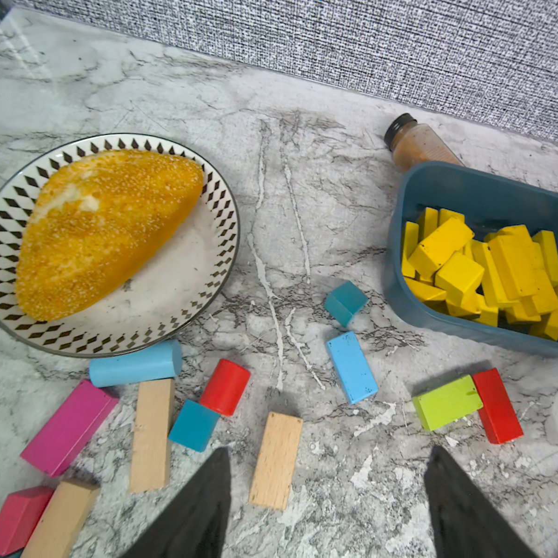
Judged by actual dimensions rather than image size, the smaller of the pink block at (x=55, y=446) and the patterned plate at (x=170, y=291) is the pink block.
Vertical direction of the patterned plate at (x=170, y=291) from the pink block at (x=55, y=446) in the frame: up
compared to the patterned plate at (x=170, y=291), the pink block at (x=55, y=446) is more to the left in this shot.
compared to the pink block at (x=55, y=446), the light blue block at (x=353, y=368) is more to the right in this shot.
